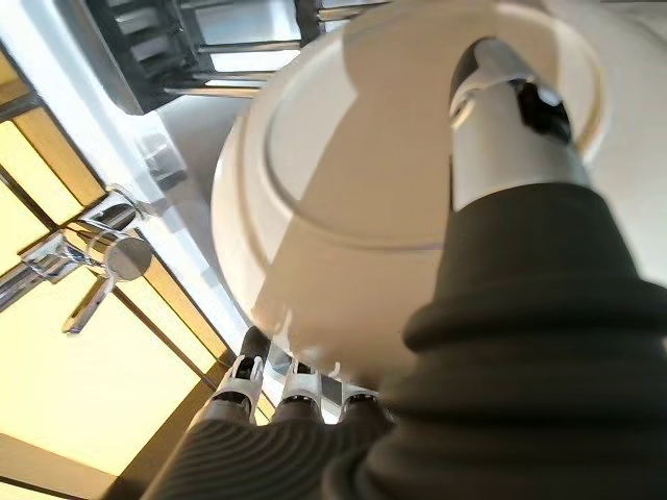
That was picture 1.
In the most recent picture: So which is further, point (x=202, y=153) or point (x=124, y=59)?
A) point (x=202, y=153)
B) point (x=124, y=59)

A

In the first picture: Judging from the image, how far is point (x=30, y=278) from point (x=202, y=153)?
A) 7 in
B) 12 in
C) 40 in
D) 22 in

A

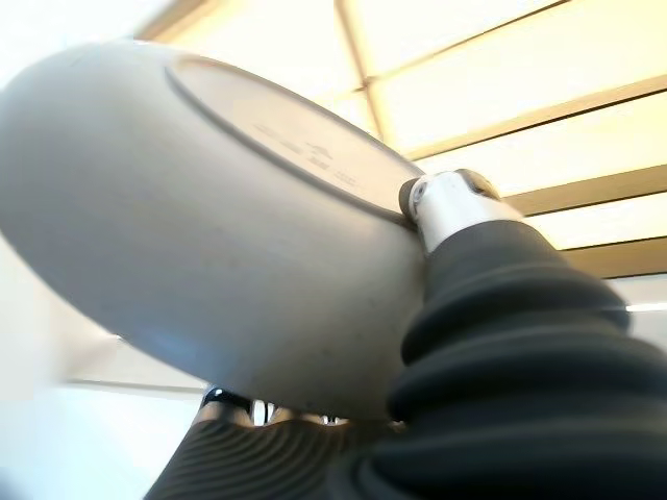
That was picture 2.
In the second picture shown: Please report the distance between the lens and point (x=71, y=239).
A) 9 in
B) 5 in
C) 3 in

C

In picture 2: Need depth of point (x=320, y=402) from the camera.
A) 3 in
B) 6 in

A

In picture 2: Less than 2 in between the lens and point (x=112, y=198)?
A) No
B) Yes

A

